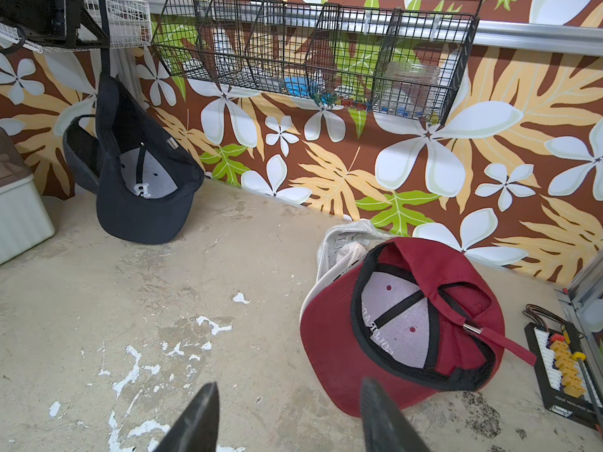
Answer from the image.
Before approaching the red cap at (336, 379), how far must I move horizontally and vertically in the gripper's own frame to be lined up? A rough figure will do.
The sideways and vertical offset from the gripper's axis to the red cap at (336, 379) is 6 centimetres right and 24 centimetres down.
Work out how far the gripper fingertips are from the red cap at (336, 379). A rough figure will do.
The distance separating the red cap from the fingertips is 31 centimetres.
